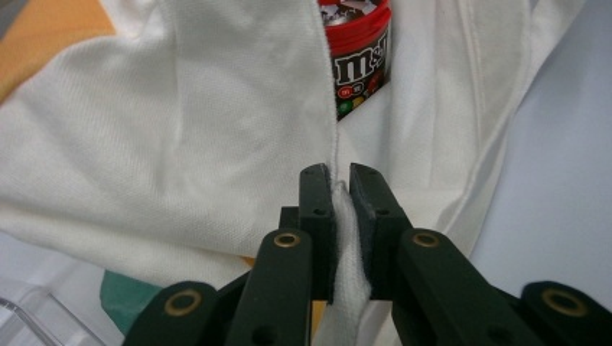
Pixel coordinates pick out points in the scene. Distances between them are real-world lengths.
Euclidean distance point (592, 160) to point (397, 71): 4.6 inches.
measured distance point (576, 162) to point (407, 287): 6.4 inches.
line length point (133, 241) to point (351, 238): 3.5 inches.
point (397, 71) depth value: 7.2 inches.
